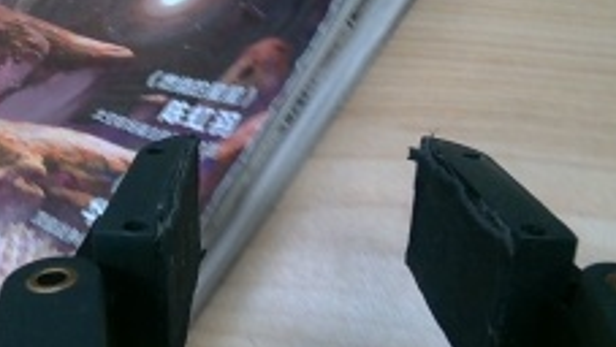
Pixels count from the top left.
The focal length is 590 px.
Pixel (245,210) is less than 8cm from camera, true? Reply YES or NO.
NO
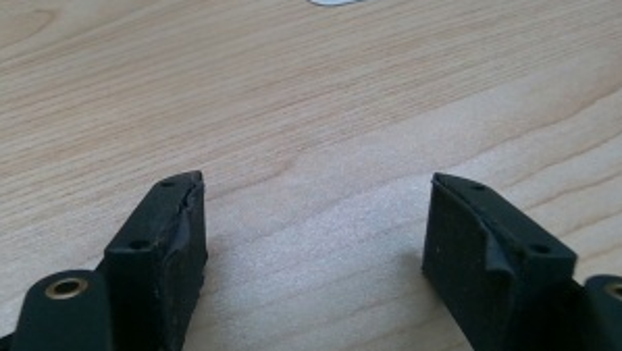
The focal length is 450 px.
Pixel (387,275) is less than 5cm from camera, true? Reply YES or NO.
NO
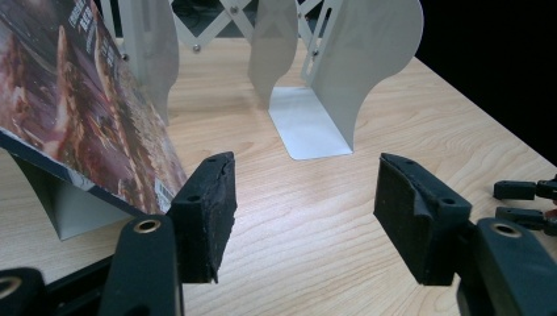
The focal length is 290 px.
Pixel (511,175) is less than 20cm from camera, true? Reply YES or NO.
NO
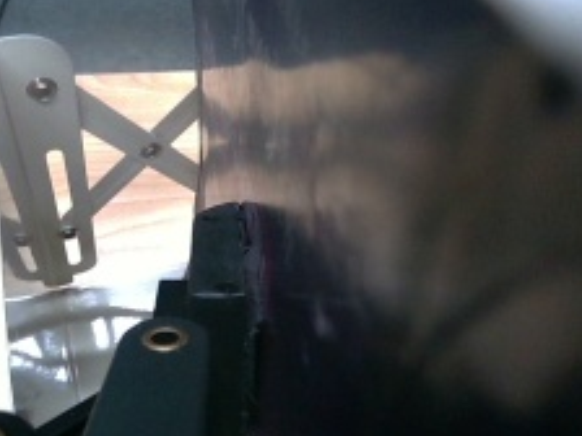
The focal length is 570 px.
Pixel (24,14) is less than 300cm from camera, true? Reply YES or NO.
YES
